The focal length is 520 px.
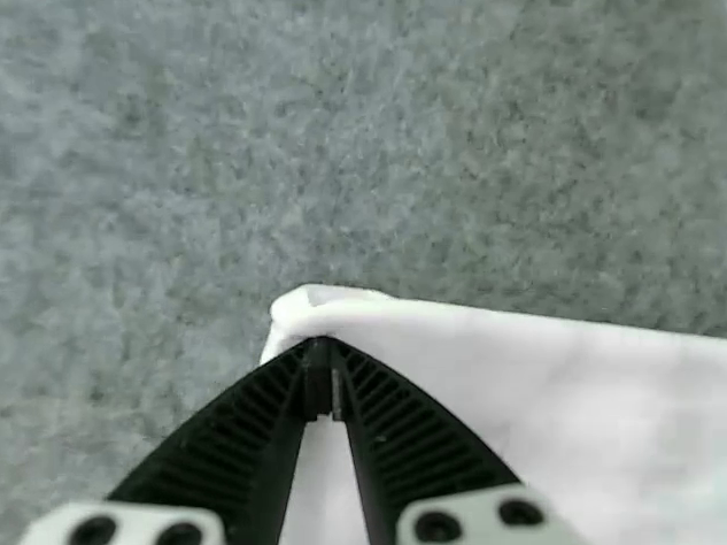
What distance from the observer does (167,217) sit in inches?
4.43

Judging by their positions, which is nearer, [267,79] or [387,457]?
[387,457]

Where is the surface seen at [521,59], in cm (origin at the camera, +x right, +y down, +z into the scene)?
(3.6, -4.8, 11.8)

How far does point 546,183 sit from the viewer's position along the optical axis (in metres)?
0.124

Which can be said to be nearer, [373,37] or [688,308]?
[373,37]

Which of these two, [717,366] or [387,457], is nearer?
[387,457]

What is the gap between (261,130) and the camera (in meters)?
0.112

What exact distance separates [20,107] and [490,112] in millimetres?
100

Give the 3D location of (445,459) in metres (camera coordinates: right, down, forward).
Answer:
(0.013, 0.031, 0.087)

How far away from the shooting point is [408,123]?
11.7 centimetres

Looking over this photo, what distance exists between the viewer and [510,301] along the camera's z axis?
0.420ft

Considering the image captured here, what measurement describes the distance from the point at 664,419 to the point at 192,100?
5.32 inches

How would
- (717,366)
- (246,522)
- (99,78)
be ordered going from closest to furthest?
1. (246,522)
2. (99,78)
3. (717,366)

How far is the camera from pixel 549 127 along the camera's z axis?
12.2 centimetres

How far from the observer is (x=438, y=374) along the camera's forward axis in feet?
0.410

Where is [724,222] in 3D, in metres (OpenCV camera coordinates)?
(0.090, -0.013, 0.133)

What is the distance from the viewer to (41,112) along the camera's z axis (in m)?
0.105

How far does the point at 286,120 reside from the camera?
11.3 centimetres

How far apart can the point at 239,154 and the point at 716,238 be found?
4.66 inches

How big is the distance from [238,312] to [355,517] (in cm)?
6.0

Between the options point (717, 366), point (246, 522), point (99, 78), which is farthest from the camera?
point (717, 366)

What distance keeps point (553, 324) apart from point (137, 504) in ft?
0.316
